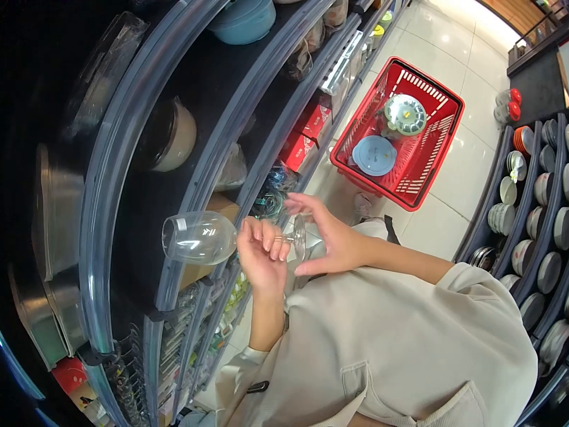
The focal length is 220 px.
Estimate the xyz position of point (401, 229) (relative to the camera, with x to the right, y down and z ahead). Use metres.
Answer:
(0.722, 0.101, 1.220)

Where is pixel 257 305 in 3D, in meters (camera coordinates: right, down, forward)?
(-0.044, 0.142, 0.320)

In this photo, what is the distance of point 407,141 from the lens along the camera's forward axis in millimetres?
806

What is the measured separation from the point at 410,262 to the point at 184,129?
46.0 cm

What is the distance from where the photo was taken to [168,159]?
1.163 ft

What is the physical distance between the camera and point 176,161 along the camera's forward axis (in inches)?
14.91

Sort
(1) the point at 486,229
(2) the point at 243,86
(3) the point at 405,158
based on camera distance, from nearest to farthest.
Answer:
(2) the point at 243,86
(3) the point at 405,158
(1) the point at 486,229

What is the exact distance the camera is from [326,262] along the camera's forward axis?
0.30 m

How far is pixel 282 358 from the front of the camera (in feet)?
0.78

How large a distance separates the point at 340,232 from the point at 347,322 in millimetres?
127

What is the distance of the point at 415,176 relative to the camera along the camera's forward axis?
65.1 cm

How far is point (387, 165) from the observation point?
72.5cm

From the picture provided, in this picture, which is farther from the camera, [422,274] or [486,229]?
[486,229]

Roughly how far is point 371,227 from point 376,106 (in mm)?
557

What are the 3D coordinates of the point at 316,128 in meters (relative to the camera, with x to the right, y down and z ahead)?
(0.143, -0.396, 0.955)

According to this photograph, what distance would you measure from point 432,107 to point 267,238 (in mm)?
794

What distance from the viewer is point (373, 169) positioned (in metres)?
0.73

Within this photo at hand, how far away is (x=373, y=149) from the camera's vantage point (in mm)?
716

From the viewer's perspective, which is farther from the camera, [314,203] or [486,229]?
[486,229]

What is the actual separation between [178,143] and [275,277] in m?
0.29

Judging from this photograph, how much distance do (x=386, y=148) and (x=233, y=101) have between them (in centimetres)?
56.8

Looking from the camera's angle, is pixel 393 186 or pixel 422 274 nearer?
pixel 422 274

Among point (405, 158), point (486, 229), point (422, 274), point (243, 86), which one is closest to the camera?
point (422, 274)
